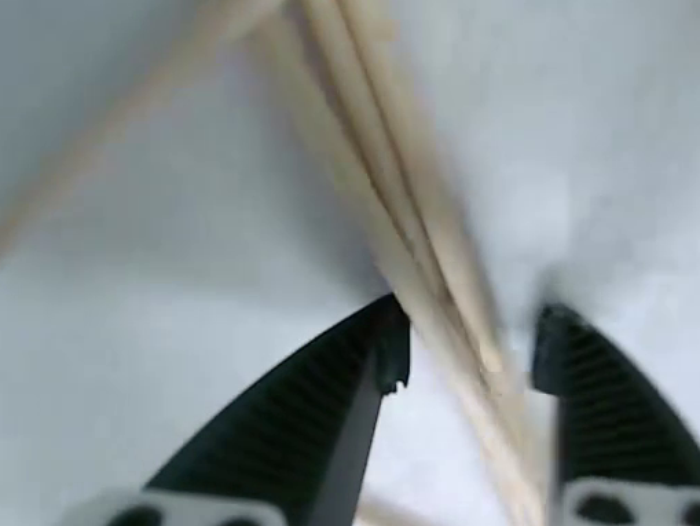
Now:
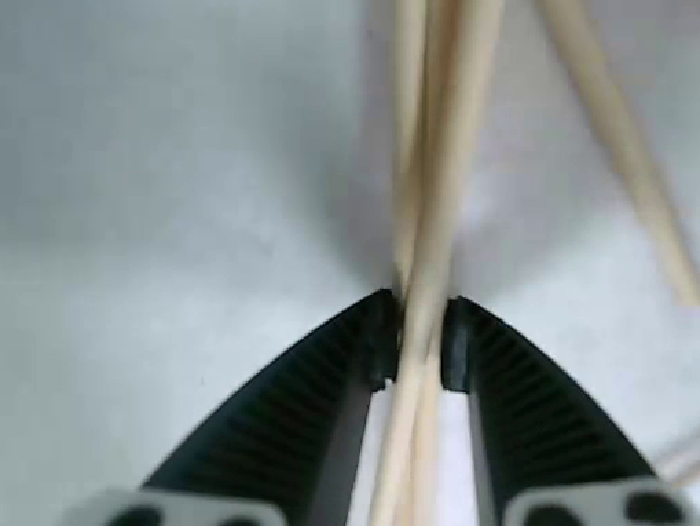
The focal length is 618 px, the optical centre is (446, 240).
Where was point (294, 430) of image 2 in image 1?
on the gripper
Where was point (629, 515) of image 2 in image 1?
on the gripper
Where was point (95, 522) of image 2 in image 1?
on the gripper
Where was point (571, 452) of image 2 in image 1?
on the gripper
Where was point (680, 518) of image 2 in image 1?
on the gripper
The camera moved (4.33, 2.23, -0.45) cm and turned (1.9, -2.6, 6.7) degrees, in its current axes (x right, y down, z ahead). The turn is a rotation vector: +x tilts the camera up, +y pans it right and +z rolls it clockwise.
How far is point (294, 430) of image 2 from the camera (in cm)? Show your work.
Match in image 1: it moves with the camera, so can't triangulate
Depth: about 9.2 cm
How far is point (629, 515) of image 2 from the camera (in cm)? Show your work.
Match in image 1: it moves with the camera, so can't triangulate
Depth: about 7.5 cm
